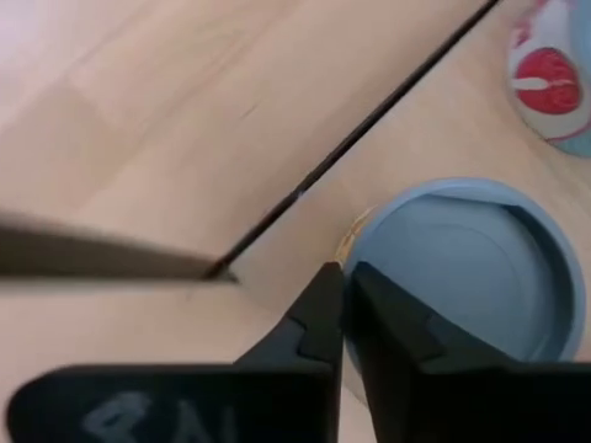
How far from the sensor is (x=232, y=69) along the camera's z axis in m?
0.169

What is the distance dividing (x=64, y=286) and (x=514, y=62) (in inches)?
7.51

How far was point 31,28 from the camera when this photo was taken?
0.170m

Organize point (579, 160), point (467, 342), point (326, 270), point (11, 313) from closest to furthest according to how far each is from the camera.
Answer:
point (467, 342)
point (326, 270)
point (579, 160)
point (11, 313)

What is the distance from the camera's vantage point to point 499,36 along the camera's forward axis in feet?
0.431

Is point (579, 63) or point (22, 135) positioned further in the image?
point (22, 135)

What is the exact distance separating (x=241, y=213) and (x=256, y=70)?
6.2 centimetres

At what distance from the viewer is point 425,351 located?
61 millimetres

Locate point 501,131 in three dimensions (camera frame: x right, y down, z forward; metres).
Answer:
(0.070, -0.031, 0.130)

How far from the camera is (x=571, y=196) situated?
129 mm

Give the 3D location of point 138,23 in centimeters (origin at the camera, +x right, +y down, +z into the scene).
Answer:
(-6.7, -8.4, 17.0)

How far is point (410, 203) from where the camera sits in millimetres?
114

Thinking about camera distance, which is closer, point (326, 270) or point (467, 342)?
point (467, 342)

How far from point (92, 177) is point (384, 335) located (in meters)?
0.144

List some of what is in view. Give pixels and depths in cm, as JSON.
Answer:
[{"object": "red-and-white labelled can", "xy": [584, 80], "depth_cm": 10.4}, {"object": "flat blue-grey lidded can", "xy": [478, 277], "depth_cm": 11.3}]

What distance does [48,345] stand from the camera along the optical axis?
166 mm

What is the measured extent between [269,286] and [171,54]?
10.7cm

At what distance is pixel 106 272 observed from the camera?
0.549ft
